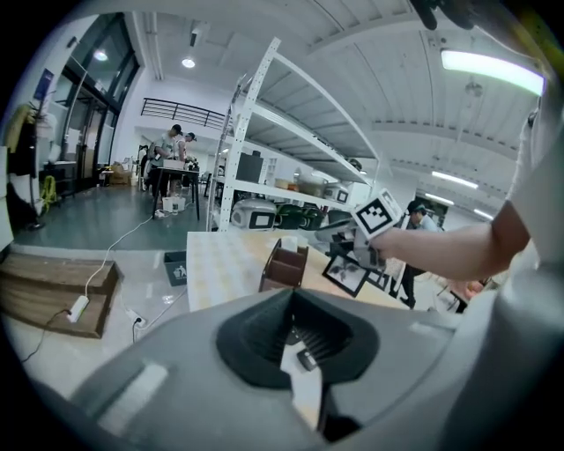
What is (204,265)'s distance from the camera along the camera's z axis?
38.0 centimetres

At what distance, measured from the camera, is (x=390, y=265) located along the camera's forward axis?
4.229ft

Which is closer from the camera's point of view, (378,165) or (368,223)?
(368,223)

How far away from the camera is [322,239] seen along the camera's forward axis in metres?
0.33

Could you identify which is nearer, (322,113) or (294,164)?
(322,113)

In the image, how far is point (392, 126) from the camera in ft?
5.95

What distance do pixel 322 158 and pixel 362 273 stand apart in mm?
1205

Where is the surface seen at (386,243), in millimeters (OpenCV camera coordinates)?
(193, 39, 226)

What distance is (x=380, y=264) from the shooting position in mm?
253

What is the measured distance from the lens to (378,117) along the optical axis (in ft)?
6.17

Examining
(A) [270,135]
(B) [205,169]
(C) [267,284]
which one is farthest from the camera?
(B) [205,169]

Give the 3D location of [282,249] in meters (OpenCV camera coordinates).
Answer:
(-0.017, 0.079, 0.398)

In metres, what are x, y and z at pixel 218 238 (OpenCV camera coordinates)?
(-0.328, 0.069, 0.586)

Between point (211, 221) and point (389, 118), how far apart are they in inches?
132.06

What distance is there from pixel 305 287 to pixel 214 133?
6.44 metres

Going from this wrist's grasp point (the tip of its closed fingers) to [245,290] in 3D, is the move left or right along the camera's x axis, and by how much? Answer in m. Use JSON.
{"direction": "left", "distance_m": 0.127}

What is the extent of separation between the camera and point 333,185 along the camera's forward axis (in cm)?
158.6

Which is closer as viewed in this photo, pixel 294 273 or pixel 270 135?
pixel 294 273

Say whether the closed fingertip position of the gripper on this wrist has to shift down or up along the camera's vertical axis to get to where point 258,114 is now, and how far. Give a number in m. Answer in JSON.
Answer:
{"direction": "up", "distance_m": 0.634}

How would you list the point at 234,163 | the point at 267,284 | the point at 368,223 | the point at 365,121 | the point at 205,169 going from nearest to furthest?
1. the point at 368,223
2. the point at 267,284
3. the point at 234,163
4. the point at 365,121
5. the point at 205,169

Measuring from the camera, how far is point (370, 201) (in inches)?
8.62

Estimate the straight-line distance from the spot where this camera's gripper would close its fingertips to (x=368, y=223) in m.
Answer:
0.19

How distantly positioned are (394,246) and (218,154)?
128.4cm

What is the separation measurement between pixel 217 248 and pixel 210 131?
6177 mm

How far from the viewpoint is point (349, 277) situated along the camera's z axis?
17.05 inches

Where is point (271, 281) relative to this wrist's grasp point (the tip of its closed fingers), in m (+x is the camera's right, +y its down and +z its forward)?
(-0.050, 0.096, 0.214)
